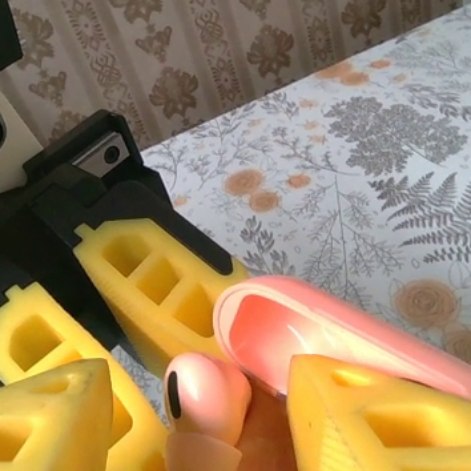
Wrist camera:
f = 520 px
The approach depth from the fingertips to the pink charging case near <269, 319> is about 7 millimeters.
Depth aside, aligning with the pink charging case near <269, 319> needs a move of 13 millimeters right and 8 millimeters up.
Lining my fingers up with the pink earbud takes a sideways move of 1 millimeter right.
